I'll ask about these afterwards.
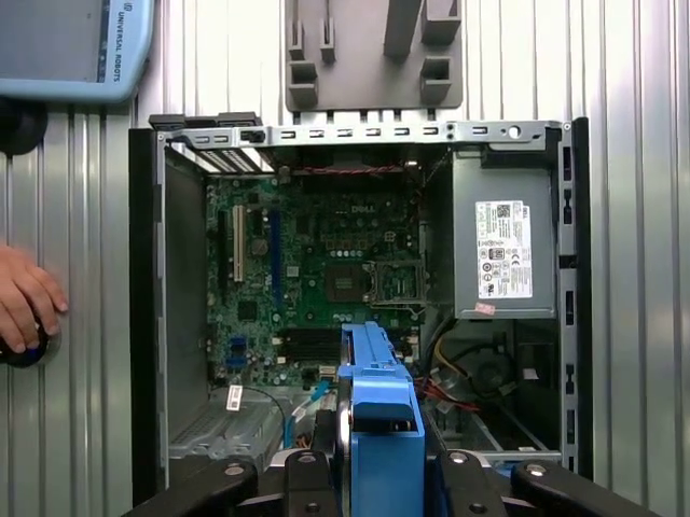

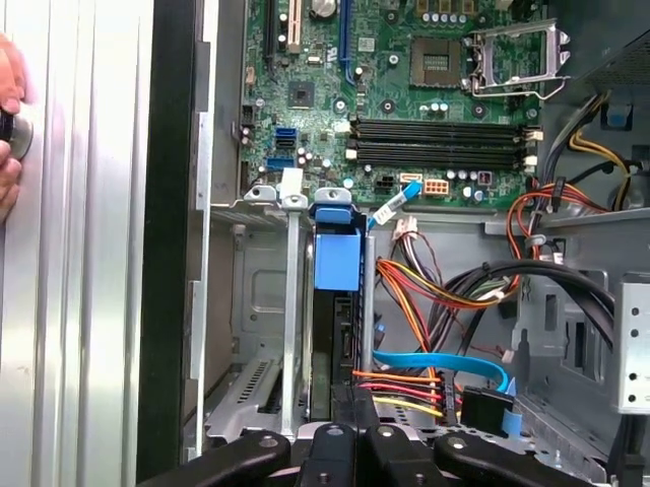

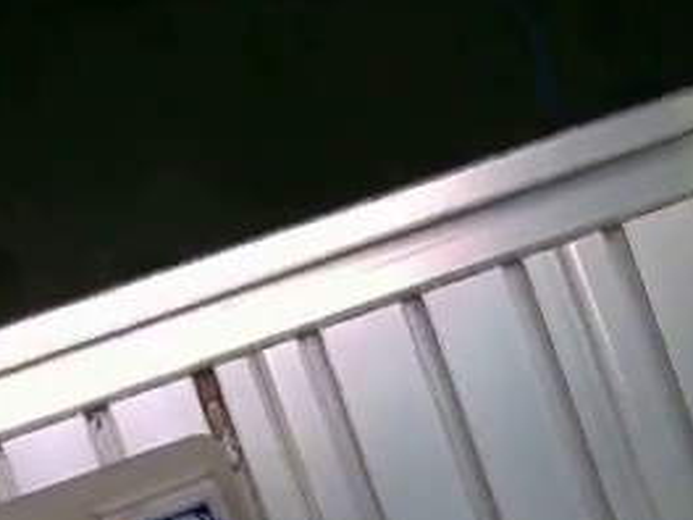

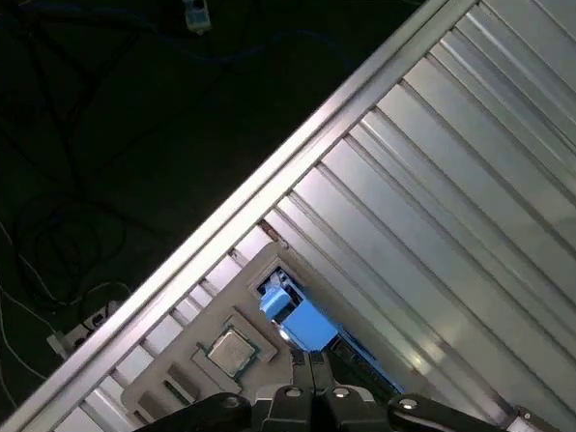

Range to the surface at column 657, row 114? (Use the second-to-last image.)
approx. 16.2 inches
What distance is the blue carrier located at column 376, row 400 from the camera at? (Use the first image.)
approx. 4.9 inches
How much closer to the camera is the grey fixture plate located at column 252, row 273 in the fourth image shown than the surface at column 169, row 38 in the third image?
34.5 inches
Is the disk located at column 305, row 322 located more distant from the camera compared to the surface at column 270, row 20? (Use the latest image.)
no
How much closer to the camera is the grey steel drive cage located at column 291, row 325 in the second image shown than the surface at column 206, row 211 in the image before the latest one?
40.4 inches
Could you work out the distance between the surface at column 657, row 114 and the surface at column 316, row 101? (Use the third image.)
approx. 34.6 inches
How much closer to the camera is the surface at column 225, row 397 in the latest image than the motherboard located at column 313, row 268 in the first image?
14.9 inches
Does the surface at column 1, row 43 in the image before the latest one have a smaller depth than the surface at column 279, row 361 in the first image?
no
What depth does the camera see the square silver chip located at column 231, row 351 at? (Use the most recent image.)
approx. 13.5 inches
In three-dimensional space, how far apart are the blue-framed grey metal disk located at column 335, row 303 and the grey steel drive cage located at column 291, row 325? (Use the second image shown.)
approx. 0.9 inches
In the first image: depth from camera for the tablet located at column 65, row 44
approx. 19.1 inches
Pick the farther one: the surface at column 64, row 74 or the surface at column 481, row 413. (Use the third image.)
the surface at column 64, row 74
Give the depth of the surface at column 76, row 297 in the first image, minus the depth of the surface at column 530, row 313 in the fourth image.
5.2 inches
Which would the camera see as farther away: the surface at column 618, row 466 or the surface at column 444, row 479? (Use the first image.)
the surface at column 618, row 466
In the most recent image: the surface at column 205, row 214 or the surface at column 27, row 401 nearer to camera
the surface at column 27, row 401
